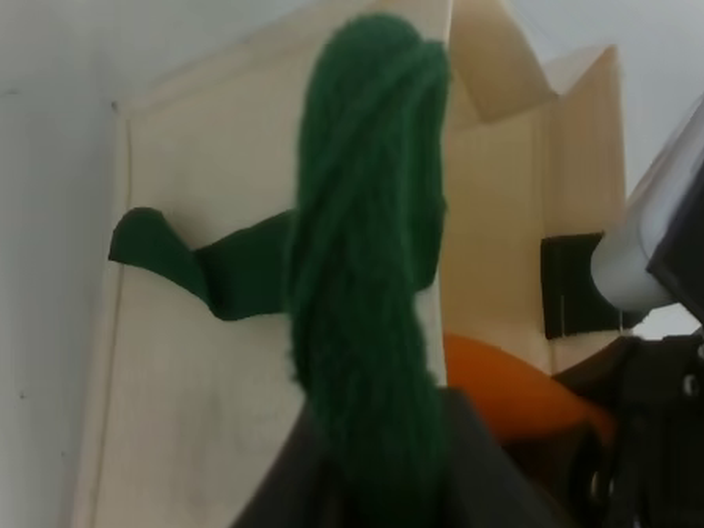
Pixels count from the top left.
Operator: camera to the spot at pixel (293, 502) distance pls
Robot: 3.7 inches.
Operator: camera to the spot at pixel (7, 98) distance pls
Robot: 18.0 inches.
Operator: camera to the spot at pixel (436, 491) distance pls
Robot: 3.9 inches.
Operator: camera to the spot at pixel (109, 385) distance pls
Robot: 17.3 inches.
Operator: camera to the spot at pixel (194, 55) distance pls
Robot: 18.7 inches.
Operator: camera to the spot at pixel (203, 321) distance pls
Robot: 16.1 inches.
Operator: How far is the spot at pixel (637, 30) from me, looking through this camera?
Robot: 20.2 inches.
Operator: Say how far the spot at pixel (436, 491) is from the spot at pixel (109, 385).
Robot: 14.3 inches.
